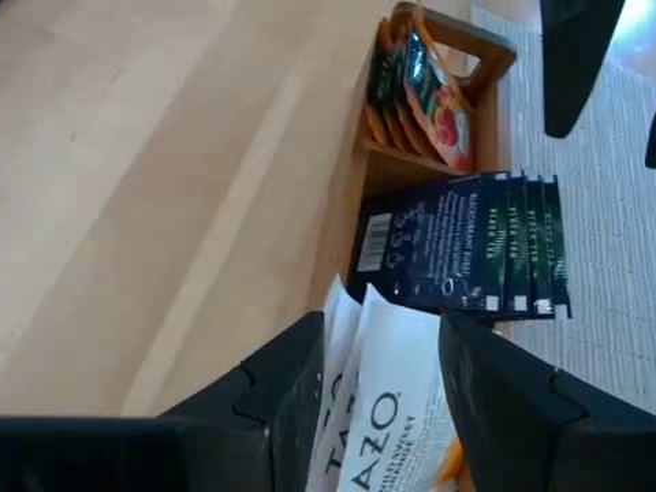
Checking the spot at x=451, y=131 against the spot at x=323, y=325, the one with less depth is the spot at x=323, y=325.
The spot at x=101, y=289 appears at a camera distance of 19.0 cm.
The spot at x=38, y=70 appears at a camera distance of 22.2 cm.
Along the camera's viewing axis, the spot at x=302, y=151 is 24.4 cm out.
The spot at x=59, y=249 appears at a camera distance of 19.2 cm.
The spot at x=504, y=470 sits 6.7 cm from the camera.
